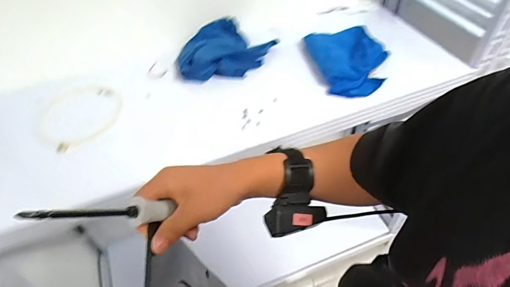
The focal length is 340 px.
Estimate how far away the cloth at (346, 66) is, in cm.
79.4
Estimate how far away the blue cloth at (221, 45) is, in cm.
84.3
